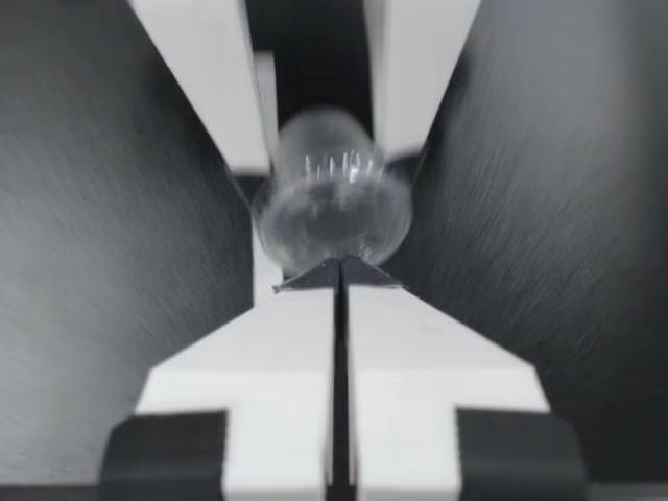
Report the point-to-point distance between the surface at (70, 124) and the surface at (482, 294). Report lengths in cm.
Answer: 14.7 cm.
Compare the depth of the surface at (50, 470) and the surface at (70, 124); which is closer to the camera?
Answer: The surface at (50, 470).
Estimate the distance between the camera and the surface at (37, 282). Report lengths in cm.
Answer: 21.1 cm.
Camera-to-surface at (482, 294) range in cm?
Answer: 20.6 cm.
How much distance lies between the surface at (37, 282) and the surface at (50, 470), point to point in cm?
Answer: 5.8 cm.
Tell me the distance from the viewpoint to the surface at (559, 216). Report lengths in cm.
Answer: 21.3 cm.
